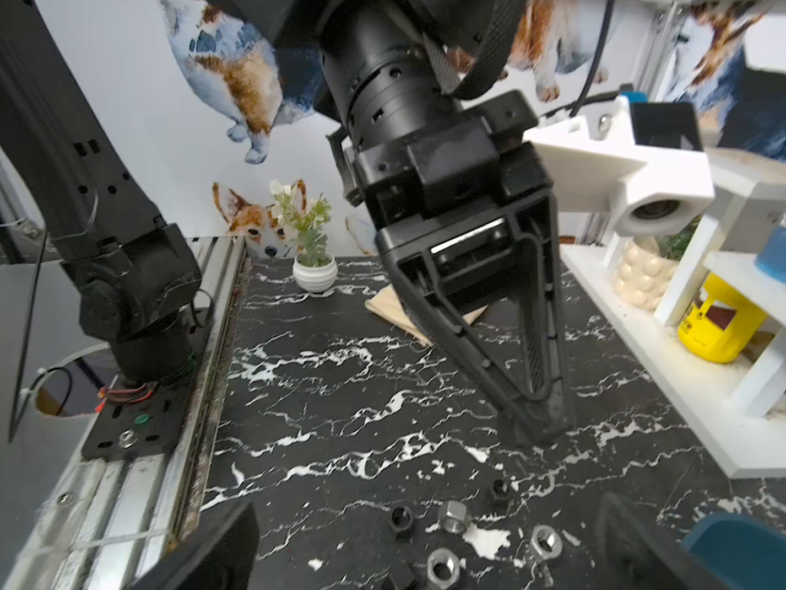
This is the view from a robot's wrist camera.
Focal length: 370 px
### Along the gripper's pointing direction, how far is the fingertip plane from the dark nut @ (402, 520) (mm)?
134 millimetres

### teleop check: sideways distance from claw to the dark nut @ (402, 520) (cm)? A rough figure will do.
2 centimetres left

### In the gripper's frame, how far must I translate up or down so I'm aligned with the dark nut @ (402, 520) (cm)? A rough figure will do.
19 centimetres down

